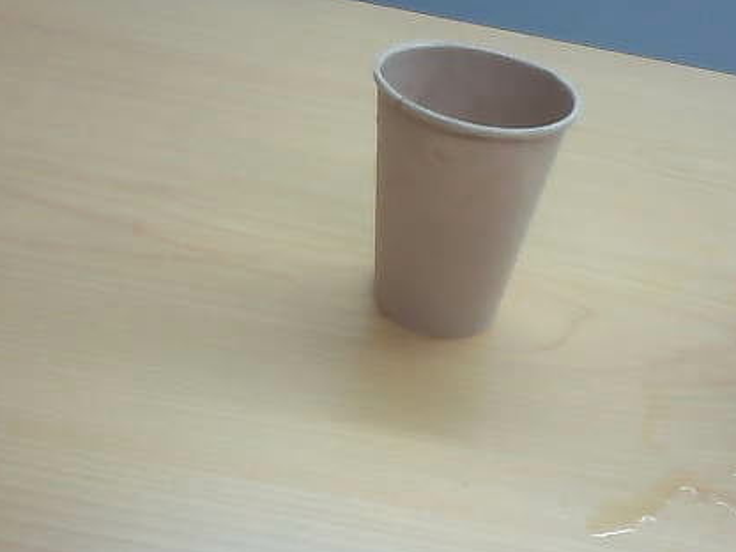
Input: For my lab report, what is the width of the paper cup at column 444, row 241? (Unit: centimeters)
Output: I'd estimate 5.9 centimeters.
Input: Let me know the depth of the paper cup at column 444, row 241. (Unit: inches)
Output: It's about 11.5 inches away.
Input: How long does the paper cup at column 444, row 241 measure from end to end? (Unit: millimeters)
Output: I make the paper cup at column 444, row 241 about 110 millimeters.
